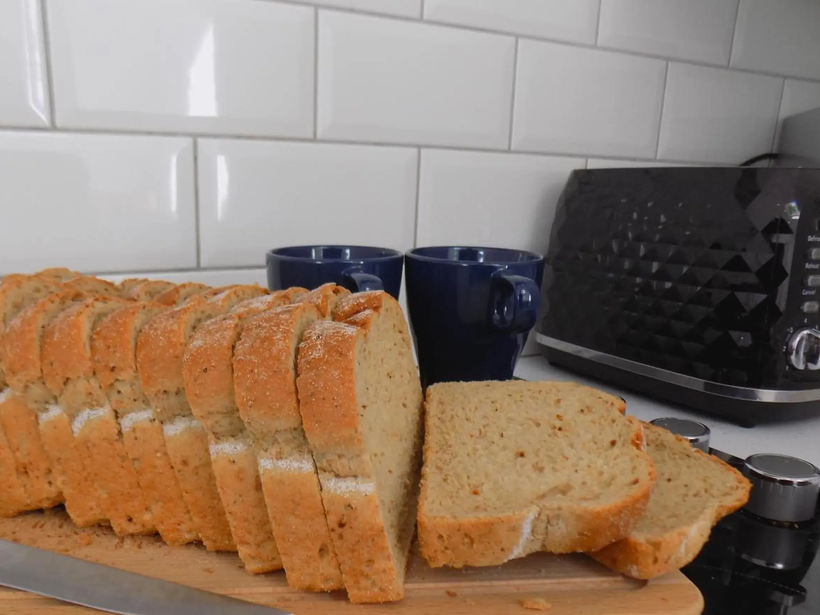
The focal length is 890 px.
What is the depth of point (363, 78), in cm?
58.8
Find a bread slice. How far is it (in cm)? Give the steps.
Pixel: (365, 437)
Edge pixels: (355, 296), (376, 601)
Apparent size = sqrt((376 - 355)^2 + (601 - 296)^2) = 306 px
Actual size: about 12.6 cm
Depth = focal length * actual size / apparent size = 890 * 12.6 / 306 = 36.6 cm
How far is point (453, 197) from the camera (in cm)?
64.4
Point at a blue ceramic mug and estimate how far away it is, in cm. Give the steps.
Pixel: (471, 309)
Edge pixels: (437, 382), (498, 248)
Apparent size = sqrt((498 - 437)^2 + (382 - 248)^2) = 147 px
Actual size: about 8.6 cm
Depth = focal length * actual size / apparent size = 890 * 8.6 / 147 = 52.1 cm
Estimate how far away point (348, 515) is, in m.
0.363
